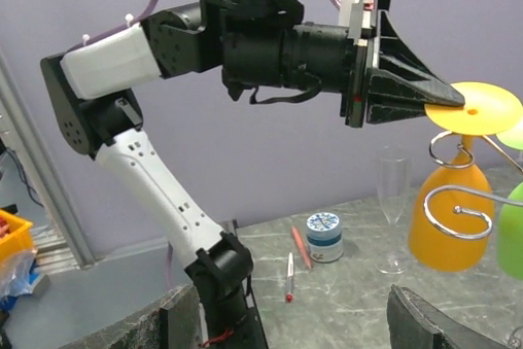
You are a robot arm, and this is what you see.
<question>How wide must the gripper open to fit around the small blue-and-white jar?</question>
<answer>Probably around 2.4 inches.</answer>
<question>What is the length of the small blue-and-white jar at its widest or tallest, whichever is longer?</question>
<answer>Around 3.6 inches, longest side.</answer>
